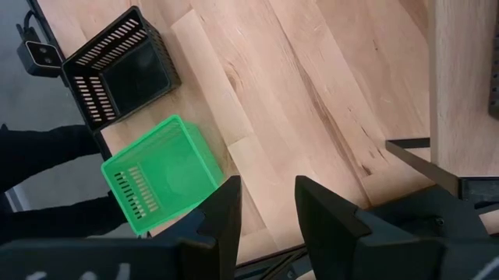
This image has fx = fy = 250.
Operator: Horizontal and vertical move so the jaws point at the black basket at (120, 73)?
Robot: Left: 21.1cm, up: 1.9cm.
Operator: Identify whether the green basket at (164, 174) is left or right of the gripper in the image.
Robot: Left.
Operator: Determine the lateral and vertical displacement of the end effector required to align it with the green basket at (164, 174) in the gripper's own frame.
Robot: Left: 14.1cm, down: 12.9cm.
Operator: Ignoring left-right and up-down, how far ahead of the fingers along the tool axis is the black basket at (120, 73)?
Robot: 30.7cm.
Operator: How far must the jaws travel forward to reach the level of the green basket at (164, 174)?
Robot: 25.1cm.
